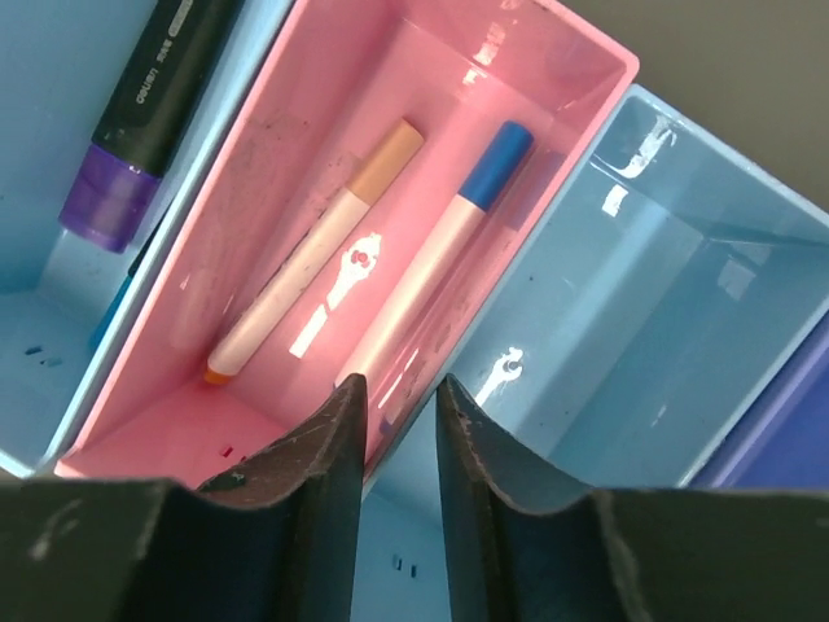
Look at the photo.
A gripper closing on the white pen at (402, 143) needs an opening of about 0.5 inches.
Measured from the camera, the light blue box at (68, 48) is 6.0 inches away.
